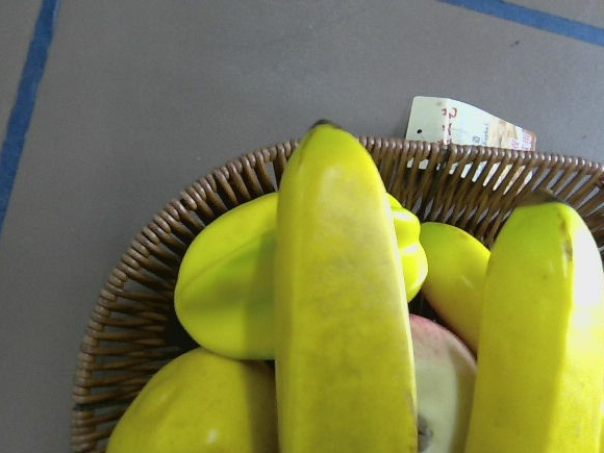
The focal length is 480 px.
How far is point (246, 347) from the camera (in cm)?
17.2
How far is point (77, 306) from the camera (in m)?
0.23
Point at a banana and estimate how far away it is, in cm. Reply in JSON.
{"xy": [344, 346], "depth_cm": 13.1}
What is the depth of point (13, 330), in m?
0.23
